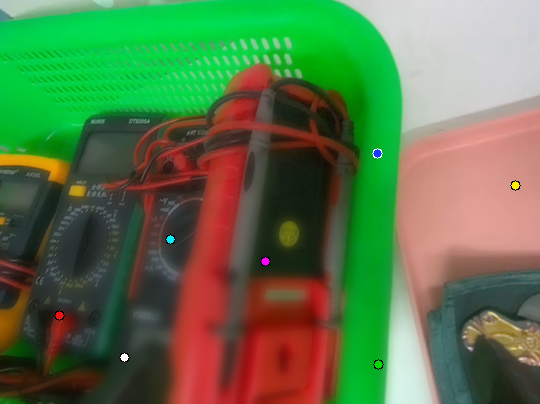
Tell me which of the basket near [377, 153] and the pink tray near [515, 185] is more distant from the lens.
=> pink tray
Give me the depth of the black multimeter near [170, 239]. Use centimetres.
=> 24.3
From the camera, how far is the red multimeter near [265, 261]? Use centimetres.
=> 16.7
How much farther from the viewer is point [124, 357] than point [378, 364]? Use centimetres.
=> 10.6
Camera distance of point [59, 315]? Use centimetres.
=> 25.8
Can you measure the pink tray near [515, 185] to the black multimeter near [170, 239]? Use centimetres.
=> 22.6
